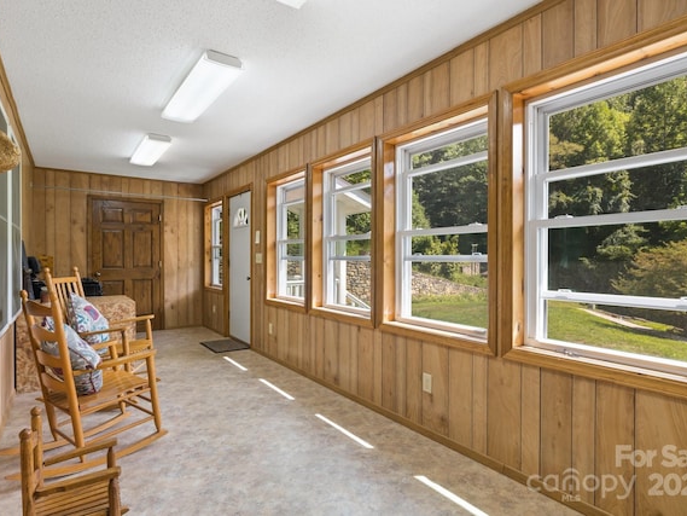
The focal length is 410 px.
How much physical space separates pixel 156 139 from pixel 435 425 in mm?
3704

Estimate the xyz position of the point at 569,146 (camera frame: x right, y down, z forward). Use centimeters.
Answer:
(115, -56, 204)

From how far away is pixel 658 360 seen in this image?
1.70 metres

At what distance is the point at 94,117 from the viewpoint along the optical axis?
367 cm

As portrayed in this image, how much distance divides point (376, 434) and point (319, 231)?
1.94 metres

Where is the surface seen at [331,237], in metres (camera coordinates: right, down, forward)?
(-0.11, -0.19, 3.81)

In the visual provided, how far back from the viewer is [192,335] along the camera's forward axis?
603 cm

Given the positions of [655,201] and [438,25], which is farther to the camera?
[438,25]

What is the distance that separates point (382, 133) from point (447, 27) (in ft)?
2.98

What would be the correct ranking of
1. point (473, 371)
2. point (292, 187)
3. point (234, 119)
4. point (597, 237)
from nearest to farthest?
1. point (597, 237)
2. point (473, 371)
3. point (234, 119)
4. point (292, 187)

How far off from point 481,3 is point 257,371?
11.7ft

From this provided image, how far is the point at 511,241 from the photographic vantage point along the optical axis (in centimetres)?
212

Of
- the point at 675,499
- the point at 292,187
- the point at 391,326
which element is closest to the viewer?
the point at 675,499

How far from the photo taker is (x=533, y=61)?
6.64 feet

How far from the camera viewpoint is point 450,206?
106 inches

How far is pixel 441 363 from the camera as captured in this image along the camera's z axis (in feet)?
8.33

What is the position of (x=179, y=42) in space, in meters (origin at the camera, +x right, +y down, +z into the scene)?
(-0.94, -1.24, 2.37)

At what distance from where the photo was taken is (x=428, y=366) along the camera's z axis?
263 cm

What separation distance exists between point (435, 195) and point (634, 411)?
5.44 feet

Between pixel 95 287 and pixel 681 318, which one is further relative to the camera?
pixel 95 287

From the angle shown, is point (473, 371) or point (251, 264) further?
point (251, 264)

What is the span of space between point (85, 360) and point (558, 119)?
288cm

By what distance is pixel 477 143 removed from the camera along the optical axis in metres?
2.52
